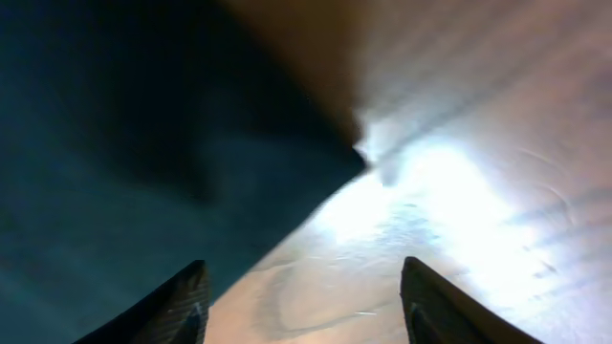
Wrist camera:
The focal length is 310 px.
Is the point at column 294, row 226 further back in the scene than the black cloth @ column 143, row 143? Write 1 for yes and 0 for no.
1
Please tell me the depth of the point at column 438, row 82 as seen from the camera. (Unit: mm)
Its depth is about 93 millimeters.
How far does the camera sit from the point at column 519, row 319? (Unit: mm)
The camera is 151 millimeters from the point at column 519, row 319.
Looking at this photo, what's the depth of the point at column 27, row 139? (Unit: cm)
That's 10.3 centimeters.
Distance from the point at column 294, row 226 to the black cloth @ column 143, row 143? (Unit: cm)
My estimate is 6.2 centimeters.
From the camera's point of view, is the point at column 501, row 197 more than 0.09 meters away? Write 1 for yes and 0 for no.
1
